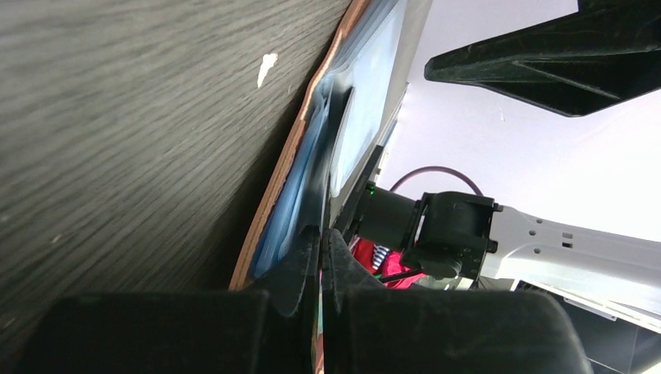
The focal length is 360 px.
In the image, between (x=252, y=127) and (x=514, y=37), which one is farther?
(x=514, y=37)

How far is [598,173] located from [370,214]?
0.460m

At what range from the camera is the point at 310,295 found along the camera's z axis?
0.273ft

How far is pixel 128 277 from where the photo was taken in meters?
0.065

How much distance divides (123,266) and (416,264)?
0.343m

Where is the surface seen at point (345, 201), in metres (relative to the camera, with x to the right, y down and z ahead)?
(0.015, 0.014, 0.360)

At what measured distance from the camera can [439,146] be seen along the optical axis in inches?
26.61

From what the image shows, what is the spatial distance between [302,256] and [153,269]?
44mm

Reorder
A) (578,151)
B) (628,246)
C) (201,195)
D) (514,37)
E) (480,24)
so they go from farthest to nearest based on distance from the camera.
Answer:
(578,151) > (480,24) > (628,246) > (514,37) > (201,195)

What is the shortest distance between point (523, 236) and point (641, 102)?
369mm

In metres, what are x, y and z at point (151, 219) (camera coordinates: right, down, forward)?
(-0.033, 0.006, 0.066)

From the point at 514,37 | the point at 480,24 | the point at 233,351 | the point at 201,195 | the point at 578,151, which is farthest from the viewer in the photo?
the point at 578,151

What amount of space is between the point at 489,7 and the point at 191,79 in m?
0.574

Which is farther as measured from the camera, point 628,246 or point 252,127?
point 628,246

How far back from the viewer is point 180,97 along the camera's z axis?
0.061 meters

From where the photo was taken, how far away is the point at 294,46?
101mm

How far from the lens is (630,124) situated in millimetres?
549

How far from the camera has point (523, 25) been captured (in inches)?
20.35

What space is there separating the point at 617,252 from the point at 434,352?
0.388 m

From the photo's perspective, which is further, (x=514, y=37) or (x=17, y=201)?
(x=514, y=37)

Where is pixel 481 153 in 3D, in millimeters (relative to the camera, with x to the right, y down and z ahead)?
(274, -60, 655)

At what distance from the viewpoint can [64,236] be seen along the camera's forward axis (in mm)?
48

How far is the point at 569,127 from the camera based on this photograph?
580 mm
